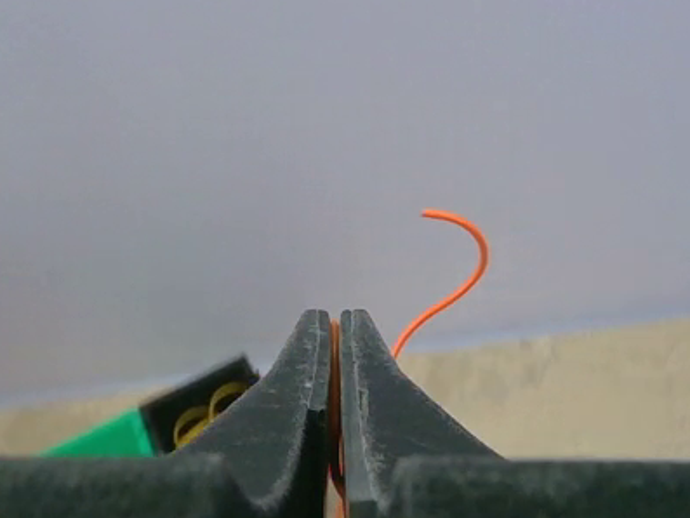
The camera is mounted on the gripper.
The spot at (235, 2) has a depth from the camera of 24.2 inches.
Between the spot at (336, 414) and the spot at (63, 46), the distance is 24.8 inches.
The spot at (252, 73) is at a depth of 25.8 inches.
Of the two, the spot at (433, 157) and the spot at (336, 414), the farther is the spot at (433, 157).
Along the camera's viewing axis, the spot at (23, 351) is 34.7 inches out.
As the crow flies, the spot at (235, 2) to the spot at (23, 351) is 19.9 inches.
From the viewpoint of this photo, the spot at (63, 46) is 25.2 inches away.
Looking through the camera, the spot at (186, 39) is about 25.0 inches away.
